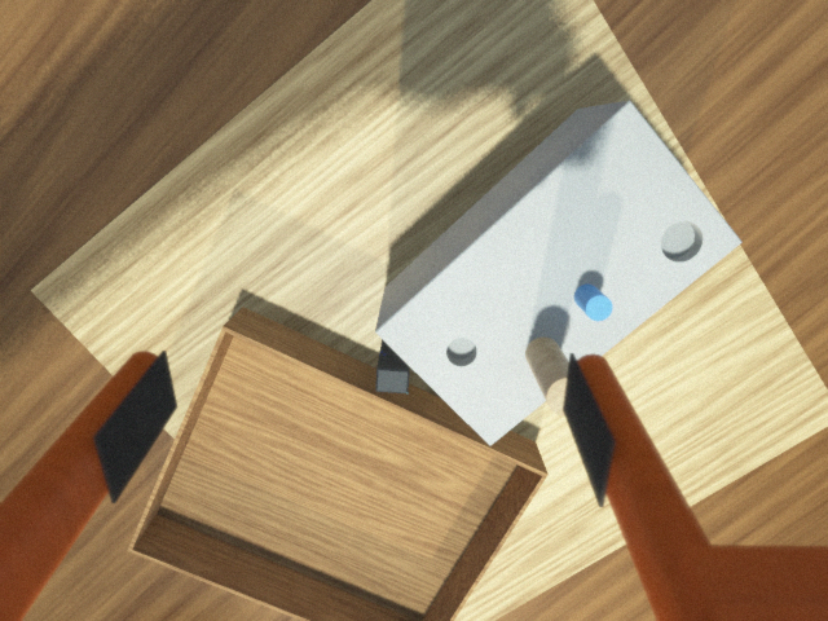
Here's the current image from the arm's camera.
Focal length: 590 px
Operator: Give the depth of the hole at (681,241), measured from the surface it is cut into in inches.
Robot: 0.3 inches
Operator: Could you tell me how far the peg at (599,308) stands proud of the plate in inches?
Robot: 0.7 inches
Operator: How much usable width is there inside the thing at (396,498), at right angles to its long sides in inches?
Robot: 5.3 inches
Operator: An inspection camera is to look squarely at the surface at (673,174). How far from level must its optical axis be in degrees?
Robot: 90 deg
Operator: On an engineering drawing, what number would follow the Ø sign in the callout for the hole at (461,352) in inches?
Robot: 0.5 inches
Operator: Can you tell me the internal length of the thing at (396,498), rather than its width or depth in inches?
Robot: 6.6 inches
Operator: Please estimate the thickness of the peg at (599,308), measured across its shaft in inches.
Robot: 0.4 inches
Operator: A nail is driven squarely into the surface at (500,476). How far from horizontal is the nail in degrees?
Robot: 90 deg
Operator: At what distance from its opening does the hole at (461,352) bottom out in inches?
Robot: 0.3 inches
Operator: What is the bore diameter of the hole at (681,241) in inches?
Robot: 0.6 inches
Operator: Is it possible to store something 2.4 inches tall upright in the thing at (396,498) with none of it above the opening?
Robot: no
